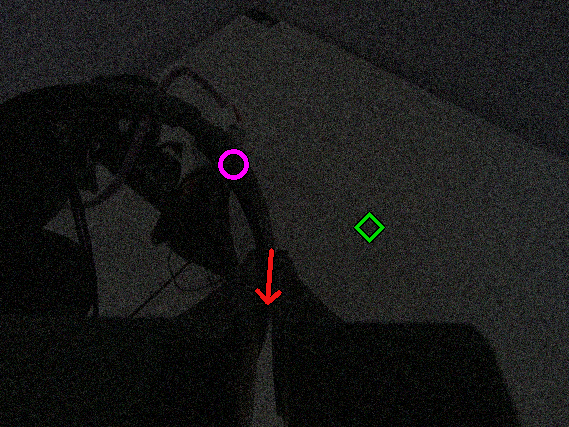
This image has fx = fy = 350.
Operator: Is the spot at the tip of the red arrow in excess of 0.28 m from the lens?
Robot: No.
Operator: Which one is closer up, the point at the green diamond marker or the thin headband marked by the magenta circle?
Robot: The thin headband marked by the magenta circle.
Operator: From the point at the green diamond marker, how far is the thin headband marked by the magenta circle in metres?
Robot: 0.418 m.
